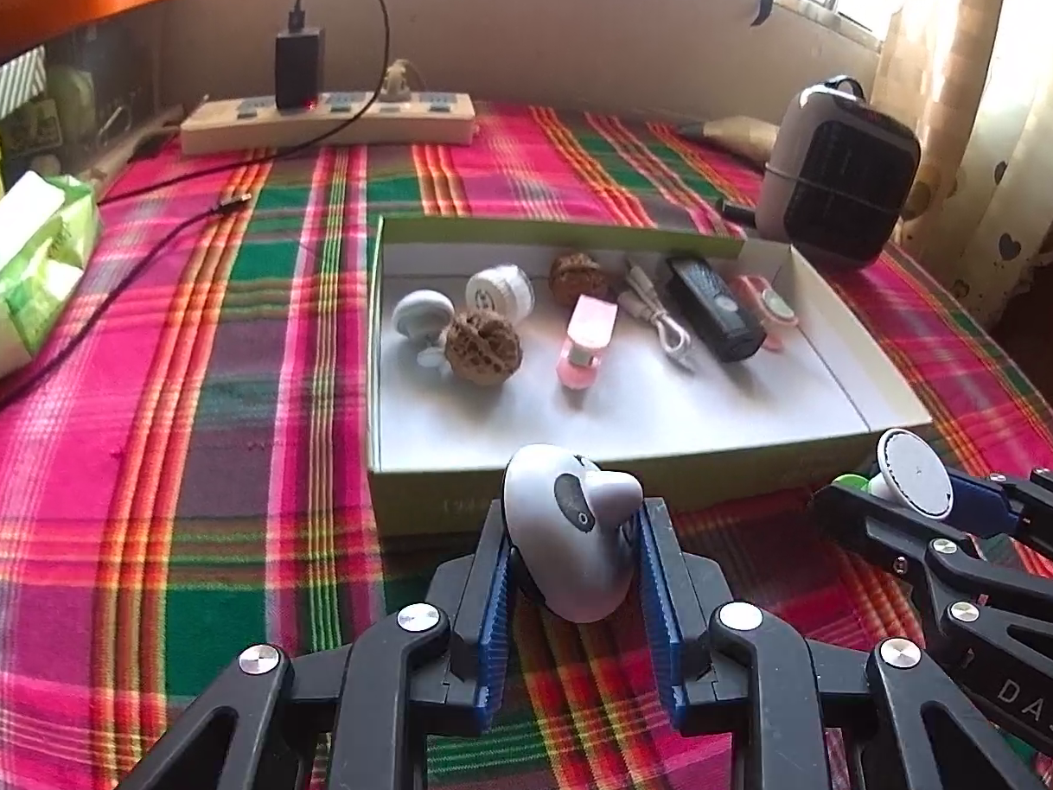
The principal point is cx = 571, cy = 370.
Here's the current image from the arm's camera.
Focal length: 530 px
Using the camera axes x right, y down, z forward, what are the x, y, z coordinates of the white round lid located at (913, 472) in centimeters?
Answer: 10.3, 2.8, 13.7
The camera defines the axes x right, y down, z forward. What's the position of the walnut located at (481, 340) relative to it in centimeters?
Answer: -3.5, -1.5, 19.9
